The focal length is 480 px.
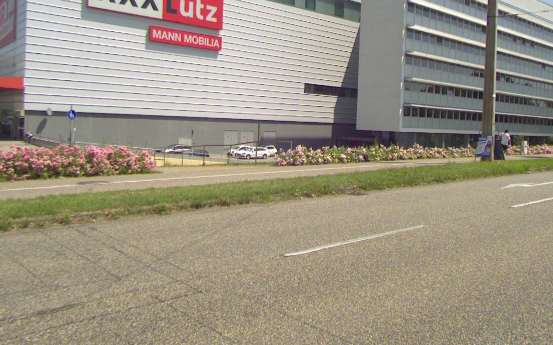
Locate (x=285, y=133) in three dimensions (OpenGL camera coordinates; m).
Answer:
(1.36, 5.76, -73.42)

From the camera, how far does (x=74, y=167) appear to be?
1244cm

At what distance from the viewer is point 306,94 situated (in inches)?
2961

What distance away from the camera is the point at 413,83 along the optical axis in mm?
64716

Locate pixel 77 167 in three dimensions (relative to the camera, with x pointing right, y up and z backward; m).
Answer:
(-5.17, 0.12, -12.49)

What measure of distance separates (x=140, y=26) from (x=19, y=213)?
2136 inches

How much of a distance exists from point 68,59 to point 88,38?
3397mm

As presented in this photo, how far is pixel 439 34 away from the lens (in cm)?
6769

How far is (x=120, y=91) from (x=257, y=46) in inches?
842

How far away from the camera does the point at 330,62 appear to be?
255 feet

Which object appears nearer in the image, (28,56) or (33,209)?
(33,209)

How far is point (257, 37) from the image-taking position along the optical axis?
68076 mm

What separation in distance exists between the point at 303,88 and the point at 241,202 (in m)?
66.5

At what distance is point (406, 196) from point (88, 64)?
5060cm

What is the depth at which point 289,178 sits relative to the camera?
480 inches

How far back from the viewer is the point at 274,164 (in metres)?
17.5

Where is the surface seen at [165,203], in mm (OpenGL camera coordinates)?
(-1978, -519, -8655)

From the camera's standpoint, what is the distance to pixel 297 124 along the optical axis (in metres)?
74.8

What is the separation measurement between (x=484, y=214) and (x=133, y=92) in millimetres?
53988

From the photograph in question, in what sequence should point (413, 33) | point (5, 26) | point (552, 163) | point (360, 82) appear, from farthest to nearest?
point (360, 82) > point (413, 33) > point (5, 26) > point (552, 163)

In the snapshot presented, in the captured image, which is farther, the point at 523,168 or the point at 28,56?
the point at 28,56

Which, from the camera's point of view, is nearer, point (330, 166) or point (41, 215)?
point (41, 215)

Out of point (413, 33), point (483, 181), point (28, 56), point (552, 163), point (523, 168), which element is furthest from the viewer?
point (413, 33)
